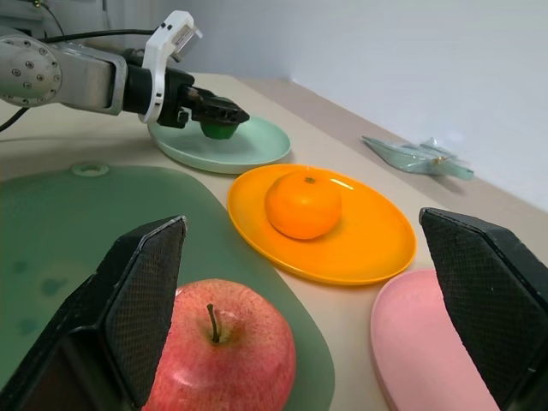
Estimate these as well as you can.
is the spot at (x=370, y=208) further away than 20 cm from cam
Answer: yep
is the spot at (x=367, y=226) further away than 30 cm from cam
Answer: yep
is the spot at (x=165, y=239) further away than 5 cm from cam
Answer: yep
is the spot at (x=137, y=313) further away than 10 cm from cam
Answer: nope
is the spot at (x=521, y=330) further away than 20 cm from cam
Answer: nope
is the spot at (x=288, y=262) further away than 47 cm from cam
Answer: nope
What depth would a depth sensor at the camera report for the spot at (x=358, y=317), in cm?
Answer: 26.1 cm
